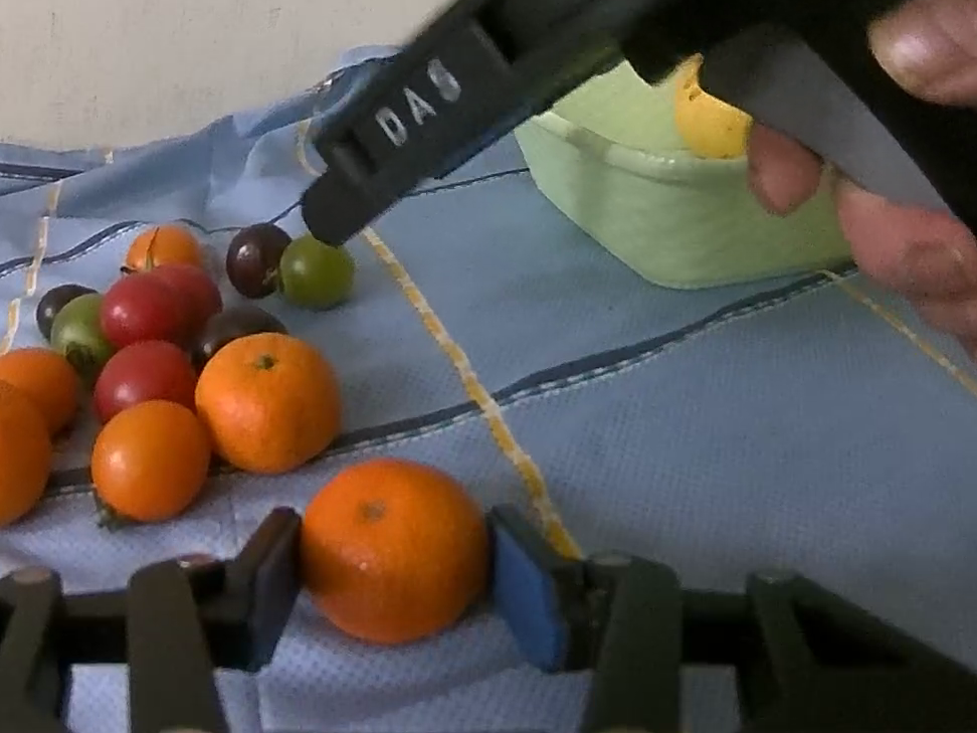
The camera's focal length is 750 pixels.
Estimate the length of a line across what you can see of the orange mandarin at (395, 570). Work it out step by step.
Physical size ≈ 3.5 cm
Endpoints: (395, 460), (395, 645)
Size in pixels = 645 - 460 = 185 px
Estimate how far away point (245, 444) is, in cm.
17.8
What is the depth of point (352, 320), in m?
0.247
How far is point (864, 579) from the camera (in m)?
0.142
